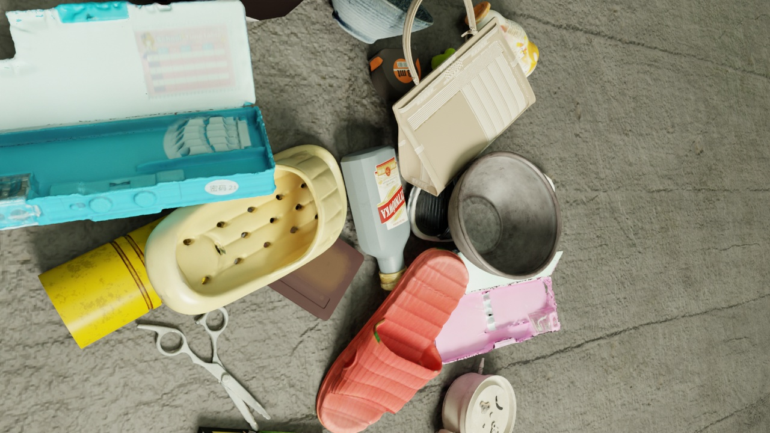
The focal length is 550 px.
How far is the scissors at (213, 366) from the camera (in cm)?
54.9
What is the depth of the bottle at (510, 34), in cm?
71.1
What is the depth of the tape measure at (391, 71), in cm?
64.0
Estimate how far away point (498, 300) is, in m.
0.711
